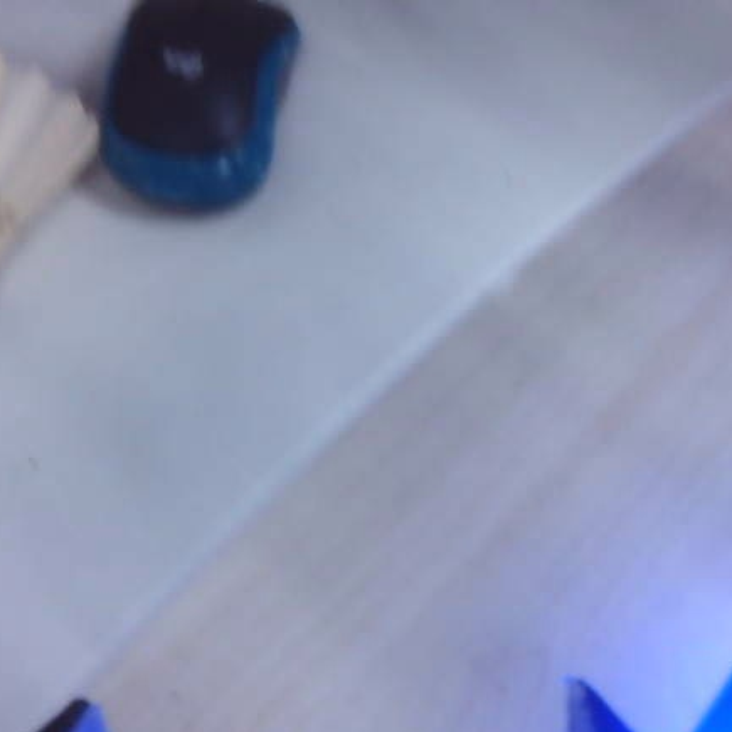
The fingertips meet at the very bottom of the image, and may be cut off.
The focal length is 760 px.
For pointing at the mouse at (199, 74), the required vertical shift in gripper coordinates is up.
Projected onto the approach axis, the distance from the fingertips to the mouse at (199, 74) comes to 18.8 centimeters.
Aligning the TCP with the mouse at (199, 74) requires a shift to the left.
